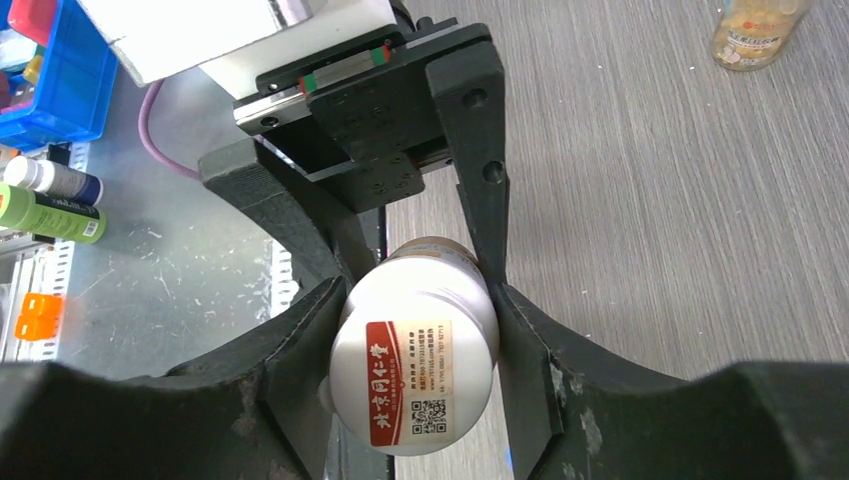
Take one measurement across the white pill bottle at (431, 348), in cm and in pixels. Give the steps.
Physical size ≈ 4.0 cm
Edges: (339, 331), (494, 361)
Size in pixels = √((494 - 339)² + (361 - 331)²) = 158 px
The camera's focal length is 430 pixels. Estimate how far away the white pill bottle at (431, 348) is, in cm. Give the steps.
Distance = focal length × physical size / size in pixels = 430 × 4.0 / 158 = 10.9 cm
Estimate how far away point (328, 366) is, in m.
0.116
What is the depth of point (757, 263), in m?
0.314
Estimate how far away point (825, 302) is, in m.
0.295
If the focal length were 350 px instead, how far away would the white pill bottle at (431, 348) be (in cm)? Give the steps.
Distance = focal length × physical size / size in pixels = 350 × 4.0 / 158 = 8.9 cm
